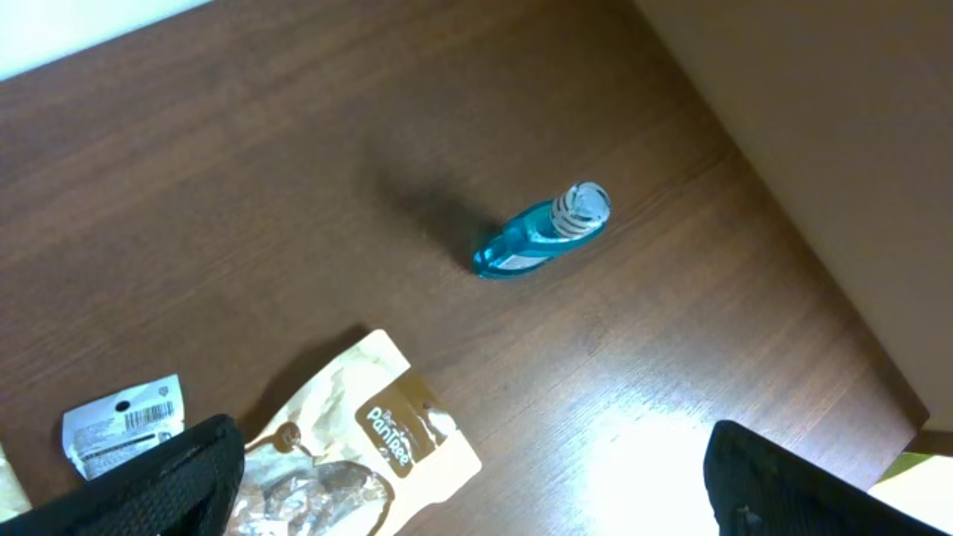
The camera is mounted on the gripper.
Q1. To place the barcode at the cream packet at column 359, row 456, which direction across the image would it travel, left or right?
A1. right

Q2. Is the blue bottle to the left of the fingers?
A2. nope

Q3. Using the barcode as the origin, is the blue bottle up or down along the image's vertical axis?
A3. up

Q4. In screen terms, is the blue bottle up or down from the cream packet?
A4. up

